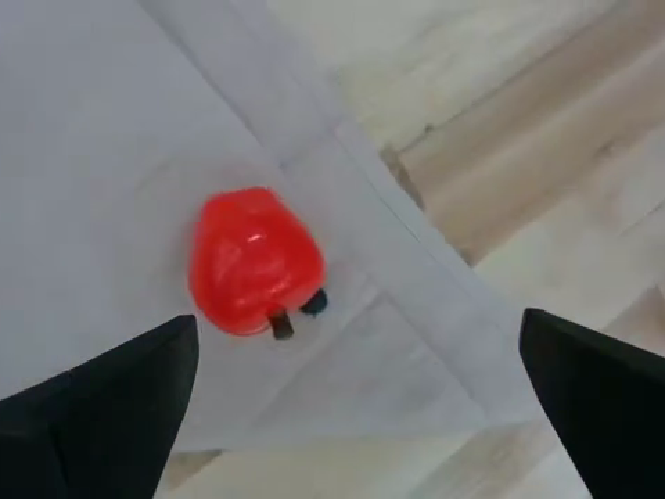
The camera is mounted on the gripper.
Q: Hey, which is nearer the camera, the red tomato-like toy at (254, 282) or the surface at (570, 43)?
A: I'd say the red tomato-like toy at (254, 282).
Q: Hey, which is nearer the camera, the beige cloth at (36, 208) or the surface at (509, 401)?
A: I'd say the beige cloth at (36, 208).
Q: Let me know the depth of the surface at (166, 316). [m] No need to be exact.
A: Maybe 0.21 metres.
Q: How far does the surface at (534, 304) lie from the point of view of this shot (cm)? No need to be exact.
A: Approximately 27 centimetres.
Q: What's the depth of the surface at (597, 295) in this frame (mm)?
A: 287 millimetres or so.
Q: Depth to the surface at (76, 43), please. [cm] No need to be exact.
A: 18 centimetres or so.
